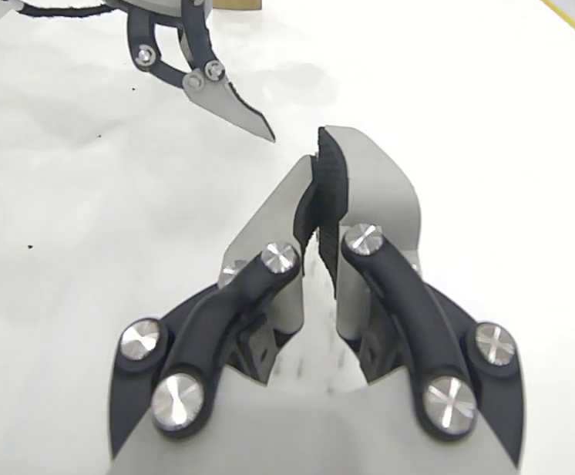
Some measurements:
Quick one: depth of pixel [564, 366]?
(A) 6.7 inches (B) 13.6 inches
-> A
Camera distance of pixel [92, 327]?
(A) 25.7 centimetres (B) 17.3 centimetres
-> B
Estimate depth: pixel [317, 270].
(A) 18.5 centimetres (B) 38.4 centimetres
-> A
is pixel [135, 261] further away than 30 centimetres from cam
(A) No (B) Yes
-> A
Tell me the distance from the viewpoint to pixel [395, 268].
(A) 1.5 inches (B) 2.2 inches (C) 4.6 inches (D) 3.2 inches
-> D
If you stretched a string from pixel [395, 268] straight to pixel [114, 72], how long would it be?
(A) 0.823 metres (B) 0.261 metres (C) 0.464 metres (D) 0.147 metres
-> B
